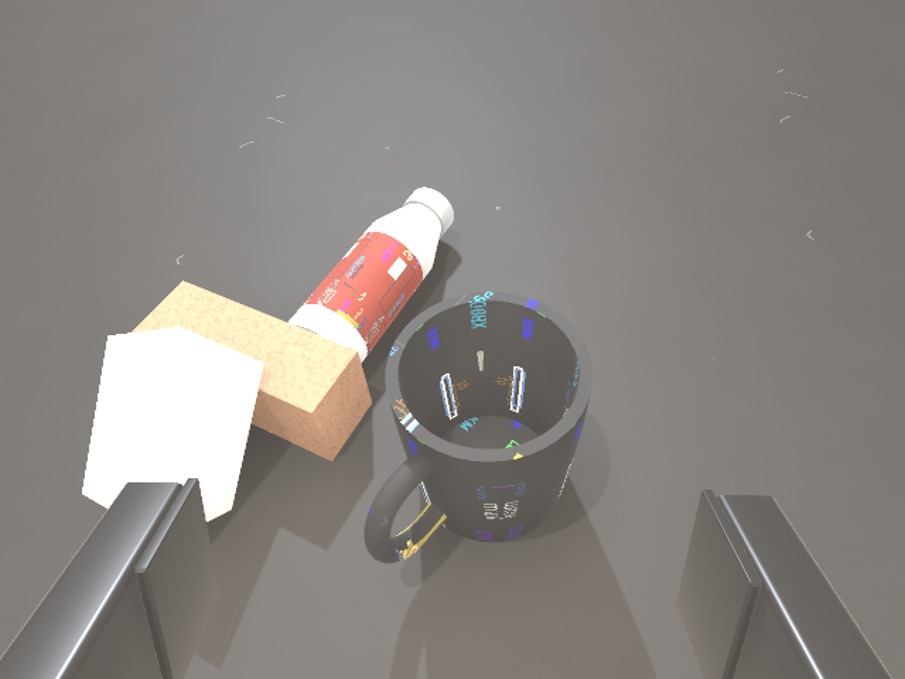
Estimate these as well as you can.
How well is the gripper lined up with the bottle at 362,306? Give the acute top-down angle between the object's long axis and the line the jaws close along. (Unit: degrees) 63
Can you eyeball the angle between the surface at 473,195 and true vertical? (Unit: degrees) 90
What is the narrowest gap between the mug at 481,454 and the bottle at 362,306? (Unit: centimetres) 4.8
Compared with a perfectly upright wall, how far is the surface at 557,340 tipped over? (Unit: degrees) 1
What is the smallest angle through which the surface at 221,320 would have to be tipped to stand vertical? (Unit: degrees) 90
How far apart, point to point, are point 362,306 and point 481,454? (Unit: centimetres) 13.7
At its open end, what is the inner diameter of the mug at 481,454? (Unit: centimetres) 6.9
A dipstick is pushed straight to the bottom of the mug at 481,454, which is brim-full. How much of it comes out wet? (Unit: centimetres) 8.3
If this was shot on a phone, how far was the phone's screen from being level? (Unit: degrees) 38
